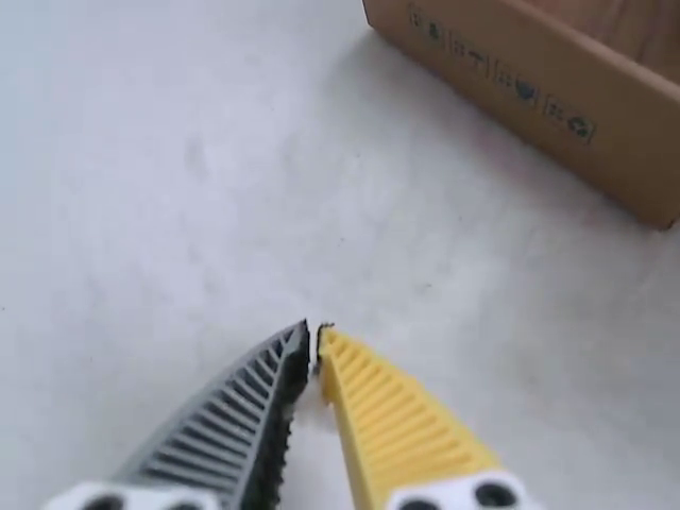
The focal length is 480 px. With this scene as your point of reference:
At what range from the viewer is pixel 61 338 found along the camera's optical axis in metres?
0.192

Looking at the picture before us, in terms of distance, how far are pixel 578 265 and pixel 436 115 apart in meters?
0.082

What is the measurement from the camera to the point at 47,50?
0.270 metres

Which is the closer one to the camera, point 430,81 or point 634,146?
point 634,146

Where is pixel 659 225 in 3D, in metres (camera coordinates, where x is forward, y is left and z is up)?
(0.158, -0.105, 0.010)

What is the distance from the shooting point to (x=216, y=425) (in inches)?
3.58

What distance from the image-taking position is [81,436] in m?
0.174

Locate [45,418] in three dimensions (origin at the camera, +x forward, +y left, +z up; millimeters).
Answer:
(180, 111, -60)

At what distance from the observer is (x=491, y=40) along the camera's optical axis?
6.33 inches

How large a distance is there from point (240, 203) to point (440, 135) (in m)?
0.087

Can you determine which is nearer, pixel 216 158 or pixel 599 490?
pixel 599 490

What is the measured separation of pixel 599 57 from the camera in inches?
5.15

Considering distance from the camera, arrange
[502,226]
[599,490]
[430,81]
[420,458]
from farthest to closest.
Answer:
[430,81], [502,226], [599,490], [420,458]

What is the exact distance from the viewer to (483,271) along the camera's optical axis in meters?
0.168

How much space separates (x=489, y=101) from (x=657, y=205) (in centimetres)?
7.0

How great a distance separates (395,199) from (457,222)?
0.026 metres

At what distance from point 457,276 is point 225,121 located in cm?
12.8

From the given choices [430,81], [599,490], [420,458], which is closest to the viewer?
[420,458]

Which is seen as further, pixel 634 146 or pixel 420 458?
pixel 634 146

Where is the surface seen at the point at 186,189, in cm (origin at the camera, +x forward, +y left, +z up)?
(21.0, 6.8, 2.9)

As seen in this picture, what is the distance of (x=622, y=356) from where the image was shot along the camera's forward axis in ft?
0.489

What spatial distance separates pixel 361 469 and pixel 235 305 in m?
0.109

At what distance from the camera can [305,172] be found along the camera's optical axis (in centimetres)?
20.1
